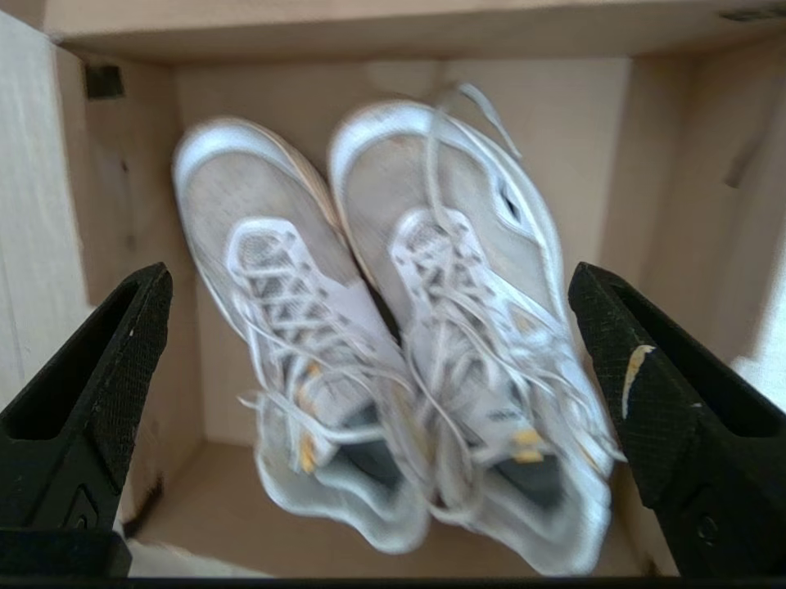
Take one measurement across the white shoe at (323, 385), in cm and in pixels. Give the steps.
Physical span ≈ 26.2 cm
Edge pixels: (241, 119), (372, 544)
Apparent span = sqrt((372 - 241)^2 + (544 - 119)^2) = 445 px
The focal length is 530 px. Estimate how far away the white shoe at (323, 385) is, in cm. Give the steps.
Depth = focal length * physical span / apparent span = 530 * 26.2 / 445 = 31.2 cm
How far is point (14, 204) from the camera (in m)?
0.407
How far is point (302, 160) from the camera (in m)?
0.326
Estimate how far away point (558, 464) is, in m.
0.280
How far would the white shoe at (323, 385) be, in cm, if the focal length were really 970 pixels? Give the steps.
Depth = focal length * physical span / apparent span = 970 * 26.2 / 445 = 57.1 cm
